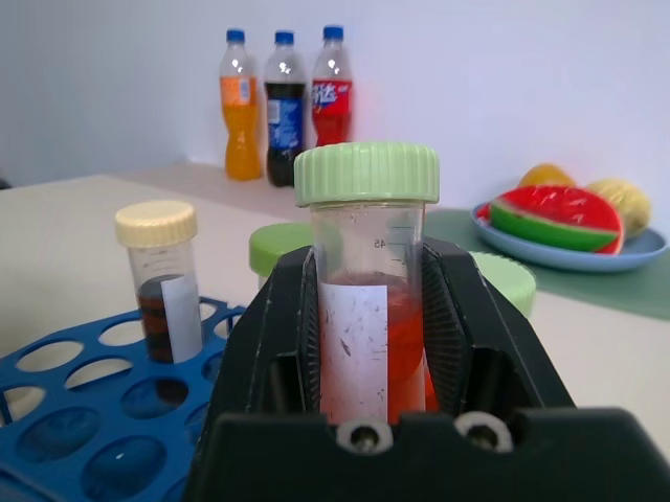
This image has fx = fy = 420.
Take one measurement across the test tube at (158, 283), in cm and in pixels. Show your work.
Real size ≈ 7.8 cm
Endpoints: (154, 201), (163, 362)
Size in the image = √((163 - 154)² + (362 - 201)²) = 161 px
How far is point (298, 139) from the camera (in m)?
0.743
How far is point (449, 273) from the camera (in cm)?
8.2
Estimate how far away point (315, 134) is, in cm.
75.5
